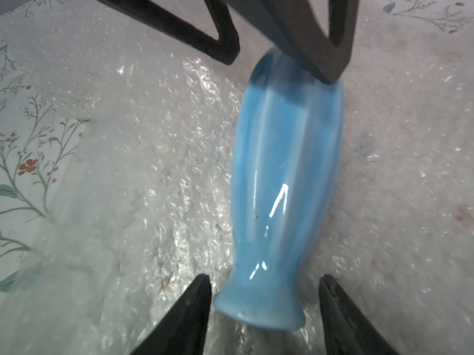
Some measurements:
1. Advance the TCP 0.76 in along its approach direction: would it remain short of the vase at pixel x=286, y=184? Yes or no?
No.
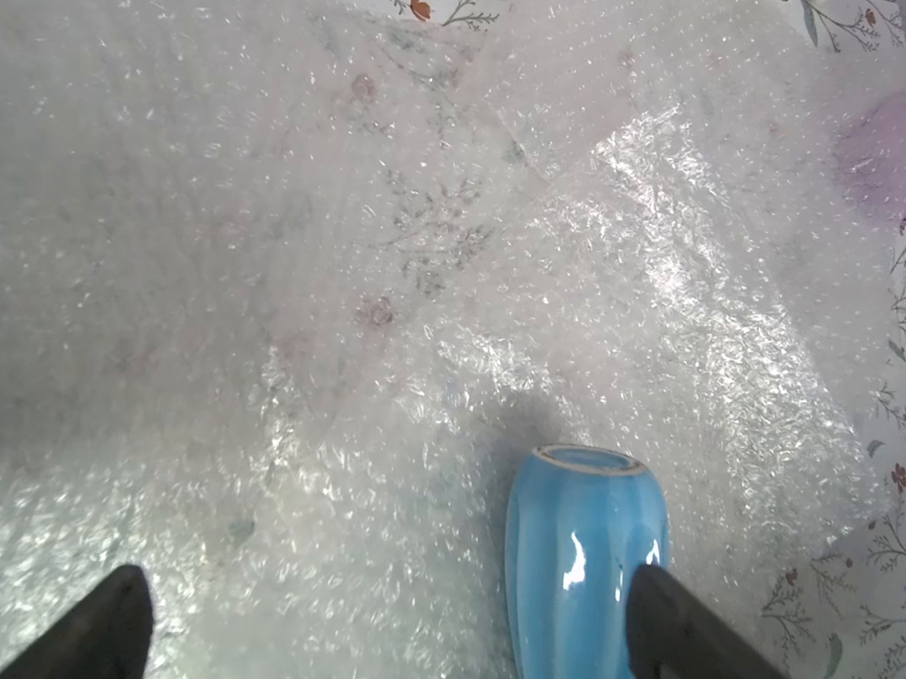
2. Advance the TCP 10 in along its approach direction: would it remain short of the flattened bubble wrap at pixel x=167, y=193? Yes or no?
No.
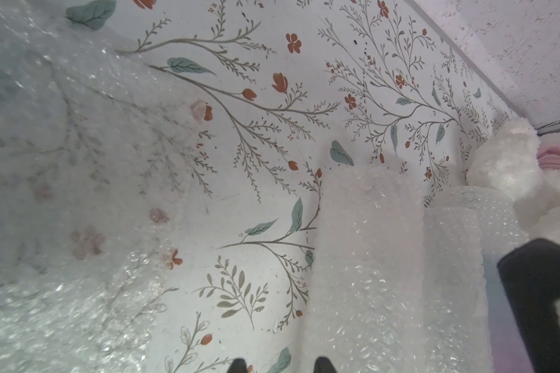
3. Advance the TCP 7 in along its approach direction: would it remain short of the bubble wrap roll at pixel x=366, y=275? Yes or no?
No.
